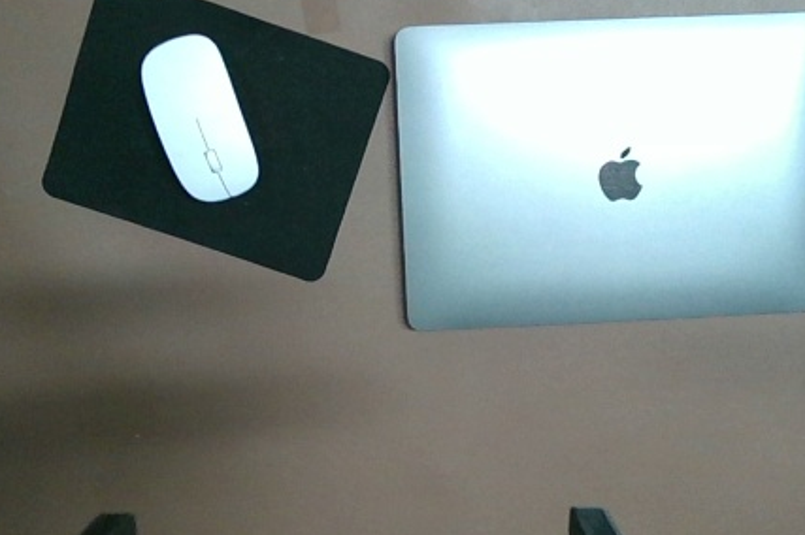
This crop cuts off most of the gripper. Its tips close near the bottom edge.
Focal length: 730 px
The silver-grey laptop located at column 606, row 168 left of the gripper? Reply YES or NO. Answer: NO
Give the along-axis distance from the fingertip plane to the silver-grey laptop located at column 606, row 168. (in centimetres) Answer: 35.5
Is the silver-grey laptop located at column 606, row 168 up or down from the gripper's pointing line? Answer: up
